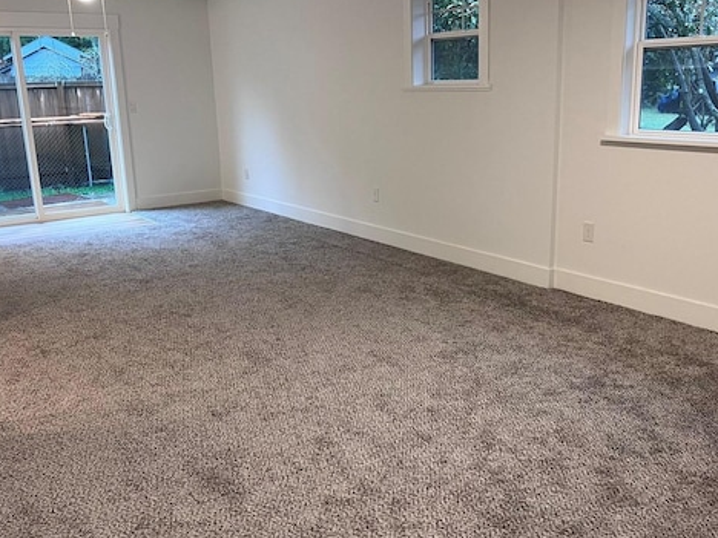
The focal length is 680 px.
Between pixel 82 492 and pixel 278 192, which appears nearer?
pixel 82 492

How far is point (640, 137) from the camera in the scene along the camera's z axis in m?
3.86

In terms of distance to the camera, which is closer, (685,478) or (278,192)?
(685,478)

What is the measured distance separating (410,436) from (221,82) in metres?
6.11

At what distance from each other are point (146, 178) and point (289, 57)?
92.1 inches

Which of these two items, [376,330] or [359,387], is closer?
[359,387]

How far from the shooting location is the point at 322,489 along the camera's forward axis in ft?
7.79

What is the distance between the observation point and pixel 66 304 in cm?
452

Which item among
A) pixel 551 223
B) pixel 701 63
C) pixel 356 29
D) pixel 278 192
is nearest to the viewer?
pixel 701 63

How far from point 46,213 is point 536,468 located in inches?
257

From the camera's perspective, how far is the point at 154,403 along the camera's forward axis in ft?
10.1

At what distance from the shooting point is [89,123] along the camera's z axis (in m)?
7.53

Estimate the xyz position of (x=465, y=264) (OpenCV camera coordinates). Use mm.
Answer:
(810, -36, 5127)

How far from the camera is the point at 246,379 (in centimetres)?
329

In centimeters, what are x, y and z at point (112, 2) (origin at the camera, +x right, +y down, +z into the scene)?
(-260, -282, 715)

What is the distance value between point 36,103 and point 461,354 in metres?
5.82

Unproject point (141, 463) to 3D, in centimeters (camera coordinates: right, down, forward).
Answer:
(-81, 73, 258)

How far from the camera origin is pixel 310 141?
658 centimetres

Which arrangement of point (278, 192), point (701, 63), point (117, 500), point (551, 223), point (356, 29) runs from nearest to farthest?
point (117, 500) → point (701, 63) → point (551, 223) → point (356, 29) → point (278, 192)

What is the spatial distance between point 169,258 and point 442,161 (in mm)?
2351

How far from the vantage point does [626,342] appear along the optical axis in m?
3.58

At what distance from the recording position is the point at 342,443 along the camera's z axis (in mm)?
2675

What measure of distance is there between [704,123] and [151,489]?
3312 millimetres
